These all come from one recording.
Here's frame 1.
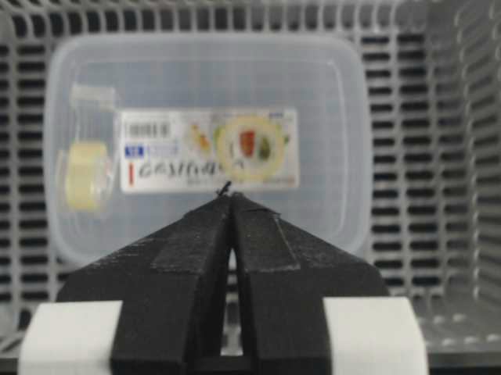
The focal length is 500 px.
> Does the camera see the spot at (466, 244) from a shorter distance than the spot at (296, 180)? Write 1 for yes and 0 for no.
0
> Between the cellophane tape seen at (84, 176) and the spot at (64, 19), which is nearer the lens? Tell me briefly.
The cellophane tape seen at (84, 176) is nearer the lens.
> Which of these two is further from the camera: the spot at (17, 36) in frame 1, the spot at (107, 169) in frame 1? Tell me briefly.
The spot at (17, 36) in frame 1 lies farther out.
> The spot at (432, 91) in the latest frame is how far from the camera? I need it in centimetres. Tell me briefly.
40.0 centimeters, roughly.
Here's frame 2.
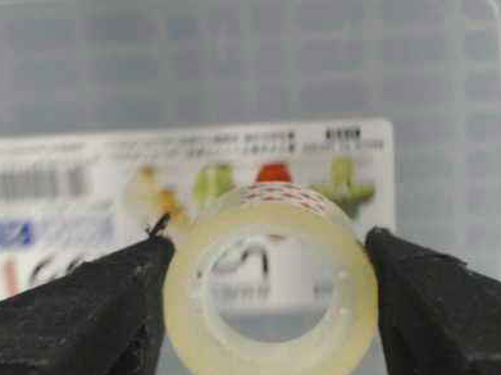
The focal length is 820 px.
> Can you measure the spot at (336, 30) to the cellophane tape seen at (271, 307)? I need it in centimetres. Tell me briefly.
I get 7.7 centimeters.
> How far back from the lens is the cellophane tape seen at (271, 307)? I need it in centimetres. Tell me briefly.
About 22.4 centimeters from the camera.
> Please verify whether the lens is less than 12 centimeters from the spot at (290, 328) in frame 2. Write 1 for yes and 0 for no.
0
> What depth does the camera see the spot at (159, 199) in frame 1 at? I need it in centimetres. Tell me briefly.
It's about 31.5 centimeters away.
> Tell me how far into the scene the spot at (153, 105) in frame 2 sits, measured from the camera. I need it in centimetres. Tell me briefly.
21.7 centimeters from the camera.
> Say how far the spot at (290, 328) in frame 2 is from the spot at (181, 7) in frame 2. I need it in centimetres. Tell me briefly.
It comes to 9.1 centimeters.
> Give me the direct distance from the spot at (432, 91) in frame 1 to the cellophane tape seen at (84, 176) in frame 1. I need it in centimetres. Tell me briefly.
My estimate is 27.9 centimeters.
